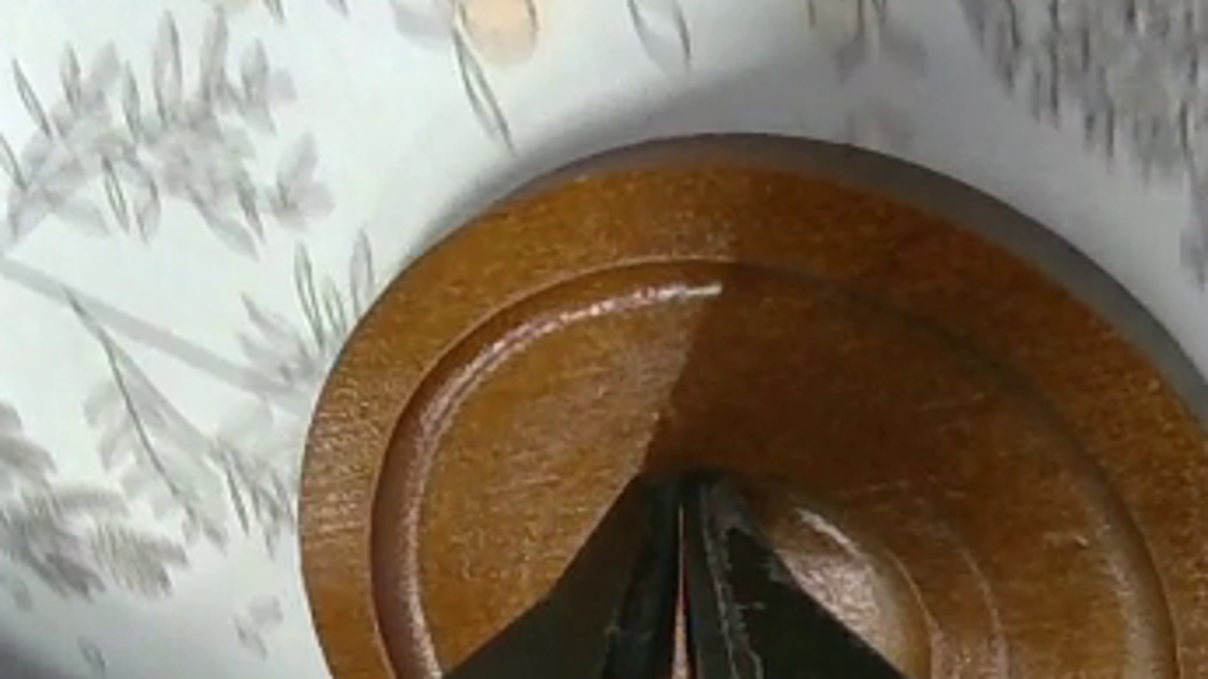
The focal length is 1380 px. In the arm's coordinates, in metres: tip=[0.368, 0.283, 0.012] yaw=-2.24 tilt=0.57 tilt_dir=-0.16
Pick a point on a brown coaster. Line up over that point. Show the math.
Brown coaster: at (975, 449)
Spot straight below the gripper: (701, 469)
Error right in the picture ≈ 0.031 m
Error up in the picture ≈ 0.012 m
Picture right, in the arm's axes = (cos(yaw), sin(yaw)) = (cos(-2.24), sin(-2.24)) = (-0.620, -0.784)
Picture up, in the arm's axes = (-sin(yaw), cos(yaw)) = (0.784, -0.620)
Move = error right * picture right + error up * picture up = 0.031 * (-0.620, -0.784) + 0.012 * (0.784, -0.620) = (-0.010, -0.032) m
Goal = tip + move = (0.368, 0.283) + (-0.010, -0.032) = (0.358, 0.251) m
Length of the move = sqrt((-0.010)^2 + (-0.032)^2) = 0.034 m
Lined up before the move (within 0.02 m)? 0.034 >= 0.02, so no
